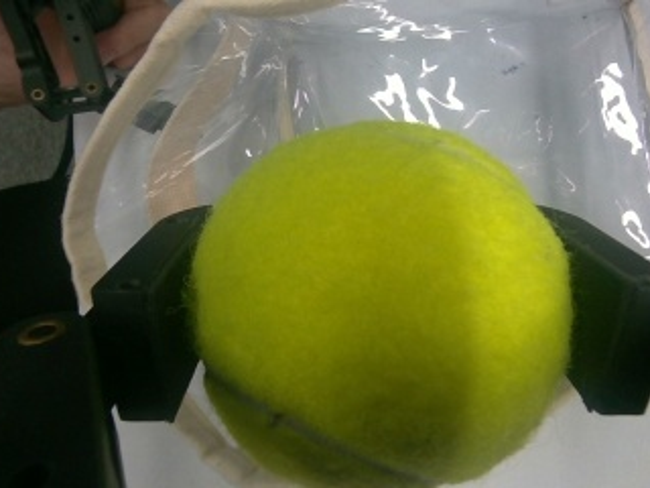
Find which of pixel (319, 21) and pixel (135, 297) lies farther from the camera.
Pixel (319, 21) lies farther out.
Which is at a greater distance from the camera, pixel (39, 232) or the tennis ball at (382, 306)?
It's pixel (39, 232).
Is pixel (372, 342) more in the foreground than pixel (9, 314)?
yes
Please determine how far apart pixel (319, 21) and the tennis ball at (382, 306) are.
About 29.4 cm, straight-line.
